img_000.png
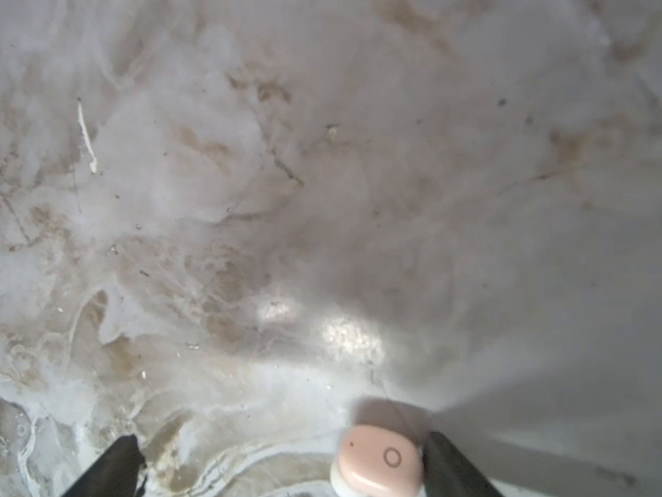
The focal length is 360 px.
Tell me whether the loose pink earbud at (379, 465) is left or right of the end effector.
That's right.
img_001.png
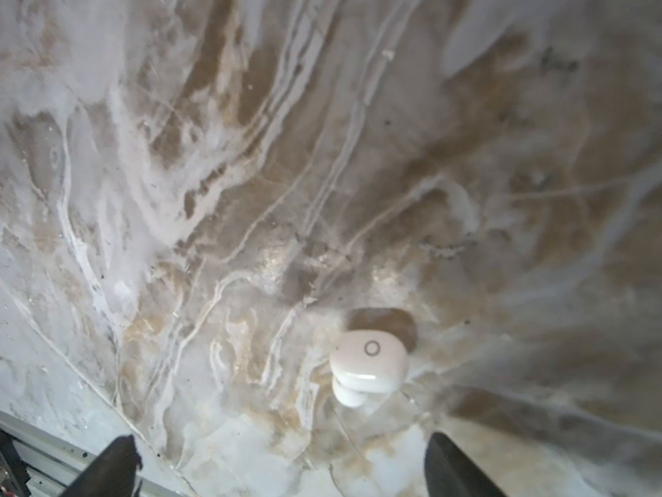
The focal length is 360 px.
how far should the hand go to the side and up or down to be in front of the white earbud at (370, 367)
The move is 26 millimeters right and 14 millimeters up.
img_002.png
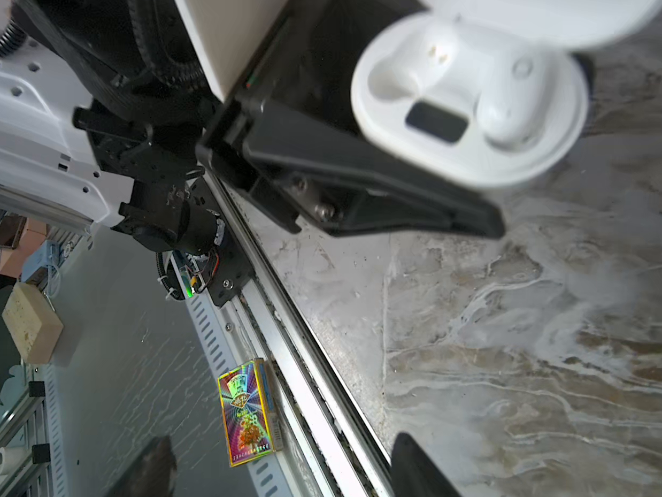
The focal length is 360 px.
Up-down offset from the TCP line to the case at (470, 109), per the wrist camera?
You need 76 millimeters up.
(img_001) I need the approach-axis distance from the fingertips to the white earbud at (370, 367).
14 millimeters ahead.
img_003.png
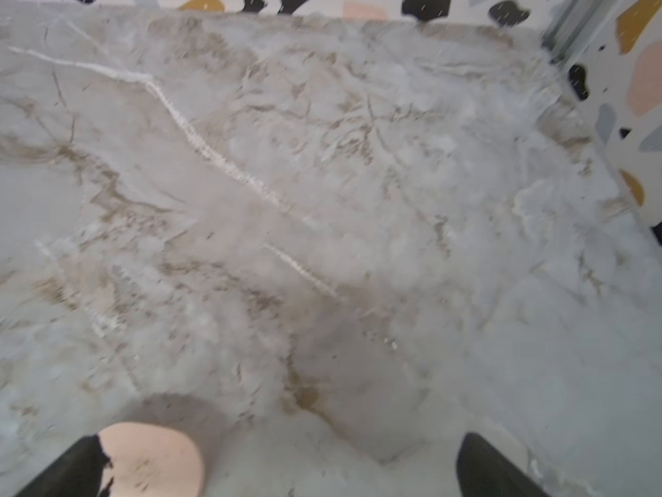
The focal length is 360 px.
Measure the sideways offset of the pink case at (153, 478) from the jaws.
Estimate: 58 millimeters left.
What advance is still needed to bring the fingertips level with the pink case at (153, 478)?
It's 43 millimeters.
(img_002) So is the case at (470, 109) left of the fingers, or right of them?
The answer is right.
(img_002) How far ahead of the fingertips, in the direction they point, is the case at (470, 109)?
37 millimeters more.
